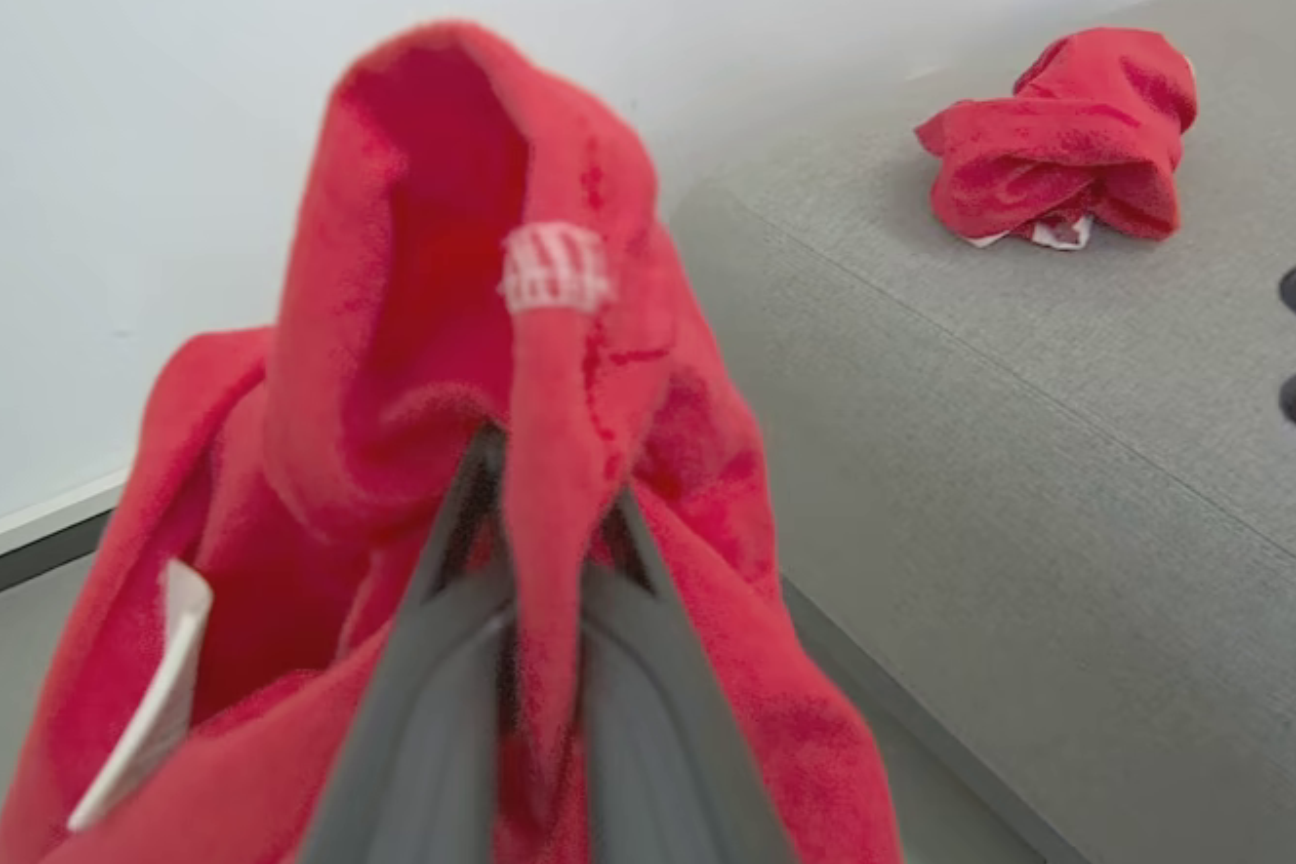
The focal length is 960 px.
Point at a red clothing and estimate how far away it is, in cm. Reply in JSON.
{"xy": [1054, 153], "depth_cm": 49.0}
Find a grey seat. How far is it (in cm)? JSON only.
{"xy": [1289, 738], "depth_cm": 41.1}
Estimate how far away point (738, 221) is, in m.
0.623
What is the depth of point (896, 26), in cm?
102.7
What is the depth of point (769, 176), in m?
0.630
